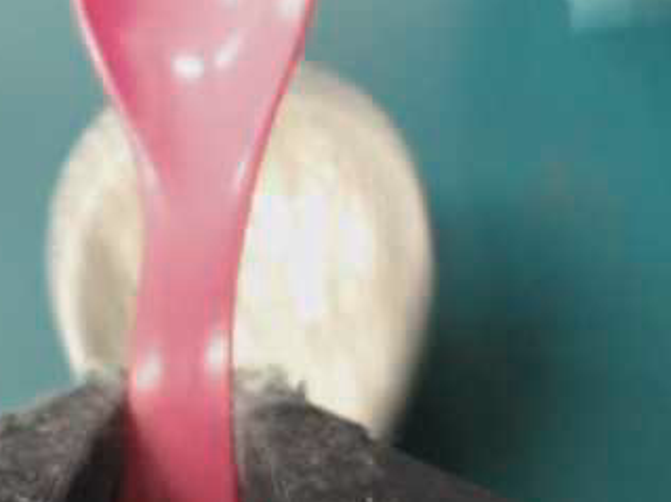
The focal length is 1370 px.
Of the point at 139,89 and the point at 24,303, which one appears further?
the point at 24,303

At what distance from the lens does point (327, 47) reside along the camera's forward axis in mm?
295

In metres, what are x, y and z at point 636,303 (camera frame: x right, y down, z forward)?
(0.052, 0.009, 0.246)

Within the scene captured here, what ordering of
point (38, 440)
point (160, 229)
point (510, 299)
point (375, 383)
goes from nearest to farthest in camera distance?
point (38, 440), point (160, 229), point (375, 383), point (510, 299)

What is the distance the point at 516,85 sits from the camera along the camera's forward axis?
28.2 cm

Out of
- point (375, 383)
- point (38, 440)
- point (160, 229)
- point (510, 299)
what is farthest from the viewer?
point (510, 299)

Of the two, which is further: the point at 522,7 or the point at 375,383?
the point at 522,7

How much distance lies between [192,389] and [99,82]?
15.9 centimetres

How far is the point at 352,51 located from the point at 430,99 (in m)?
0.022

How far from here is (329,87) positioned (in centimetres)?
24.0

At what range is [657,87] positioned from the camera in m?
0.278

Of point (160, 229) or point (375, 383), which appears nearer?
point (160, 229)

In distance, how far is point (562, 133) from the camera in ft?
0.895

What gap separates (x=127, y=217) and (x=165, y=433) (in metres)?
0.091

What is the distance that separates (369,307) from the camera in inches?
8.51

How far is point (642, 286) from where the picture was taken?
24.8 centimetres

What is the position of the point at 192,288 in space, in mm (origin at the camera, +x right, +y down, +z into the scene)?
(-16, 4, 156)

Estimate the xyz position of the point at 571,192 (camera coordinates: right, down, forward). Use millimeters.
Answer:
(44, -11, 263)

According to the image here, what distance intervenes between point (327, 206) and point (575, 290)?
0.051 m

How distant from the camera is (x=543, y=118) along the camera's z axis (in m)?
0.276

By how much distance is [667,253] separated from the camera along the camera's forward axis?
0.252 meters

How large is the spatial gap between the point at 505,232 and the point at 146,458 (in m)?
0.126

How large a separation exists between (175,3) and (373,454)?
73 mm
